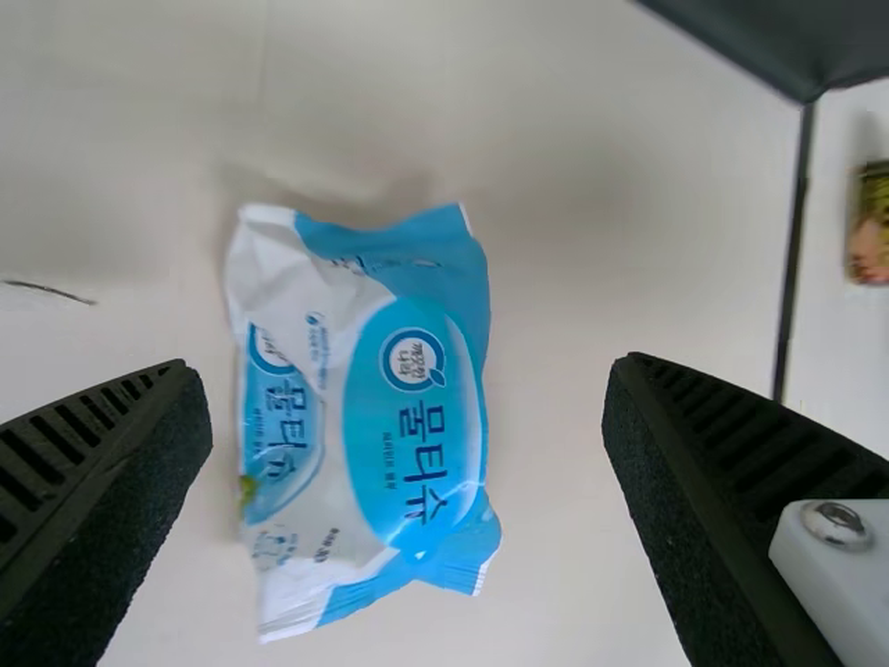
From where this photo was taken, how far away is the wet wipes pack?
It's about 0.151 m away.
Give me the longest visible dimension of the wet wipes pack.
close to 0.115 m
